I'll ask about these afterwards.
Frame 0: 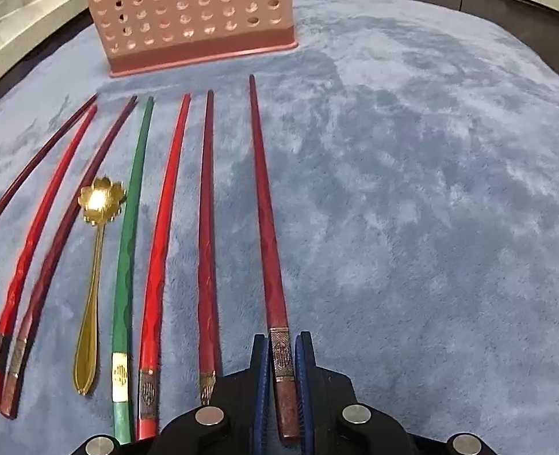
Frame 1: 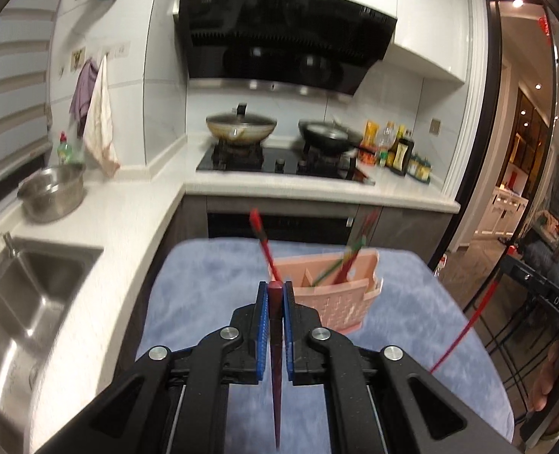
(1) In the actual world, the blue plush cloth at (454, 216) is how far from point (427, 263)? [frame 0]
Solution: Looks like 1.3 inches.
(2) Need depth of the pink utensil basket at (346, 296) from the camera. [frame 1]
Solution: About 12.7 inches from the camera.
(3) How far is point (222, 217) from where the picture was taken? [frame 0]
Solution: It's roughly 6.8 inches from the lens.
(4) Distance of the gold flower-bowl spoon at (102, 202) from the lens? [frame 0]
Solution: Estimated at 6.9 inches.
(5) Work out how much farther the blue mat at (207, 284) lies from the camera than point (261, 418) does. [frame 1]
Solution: 8.5 inches, approximately.
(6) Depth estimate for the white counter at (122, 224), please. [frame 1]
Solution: Its depth is about 19.8 inches.
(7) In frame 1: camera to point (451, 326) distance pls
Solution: Looks like 15.3 inches.
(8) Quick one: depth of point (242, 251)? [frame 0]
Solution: That's 6.3 inches.
